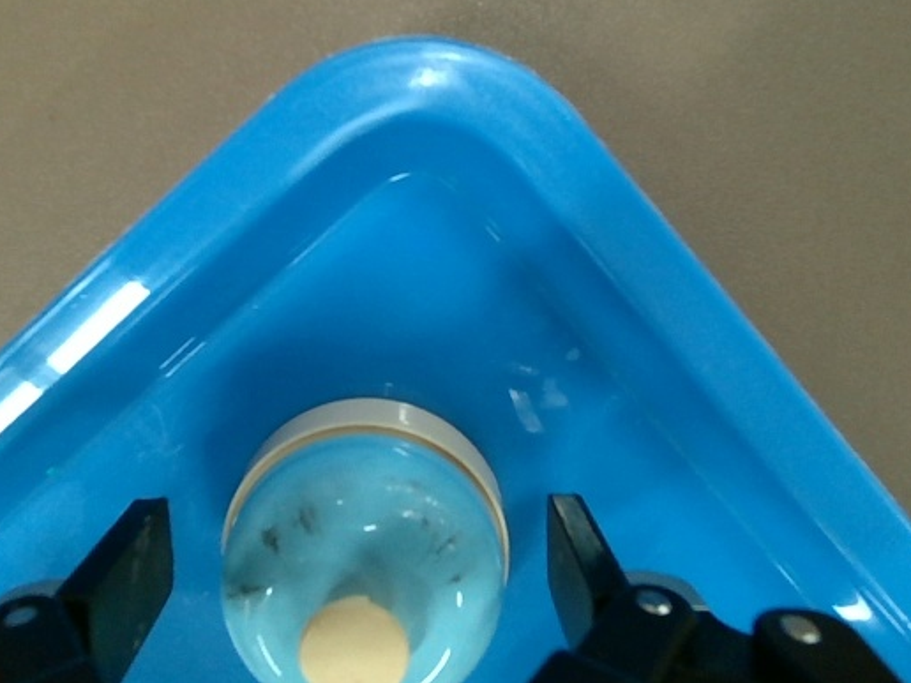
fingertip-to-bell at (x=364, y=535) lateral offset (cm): 0.3 right
